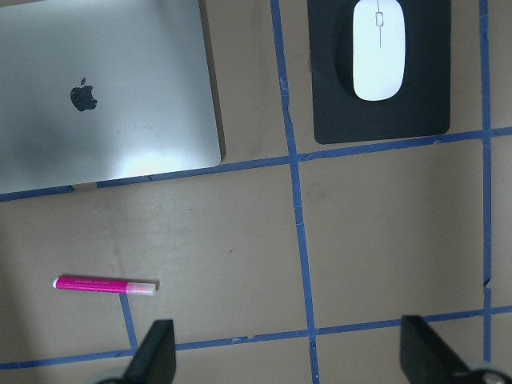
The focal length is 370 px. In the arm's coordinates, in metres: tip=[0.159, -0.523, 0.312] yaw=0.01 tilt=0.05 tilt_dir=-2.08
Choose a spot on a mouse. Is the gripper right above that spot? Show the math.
Mouse: pixel (378, 48)
Where the gripper would land: (274, 204)
Offset right in the image ~ 0.118 m
Offset up in the image ~ 0.182 m
Image right, in the arm's axes = (cos(yaw), sin(yaw)) = (cos(0.01), sin(0.01)) = (1.000, 0.010)
Image up, in the arm's axes = (-sin(yaw), cos(yaw)) = (-0.010, 1.000)
Move = offset right * image right + offset up * image up = 0.118 * (1.000, 0.010) + 0.182 * (-0.010, 1.000) = (0.116, 0.183) m
Goal = tip + move = (0.159, -0.523) + (0.116, 0.183) = (0.275, -0.340) m
Distance to move = sqrt(0.116**2 + 0.183**2) = 0.217 m
Lined up (within 0.02 m)? 0.217 >= 0.02, so no
